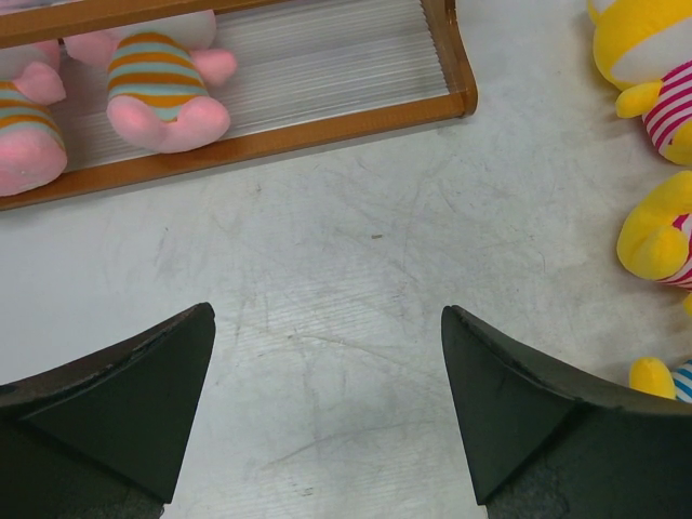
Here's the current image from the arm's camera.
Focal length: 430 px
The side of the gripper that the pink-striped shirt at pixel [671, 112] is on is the right.
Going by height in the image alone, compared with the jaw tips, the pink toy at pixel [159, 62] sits higher.
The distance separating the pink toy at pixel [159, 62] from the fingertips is 30.6 cm.
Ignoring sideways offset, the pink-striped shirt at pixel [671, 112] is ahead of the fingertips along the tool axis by 26.2 cm.
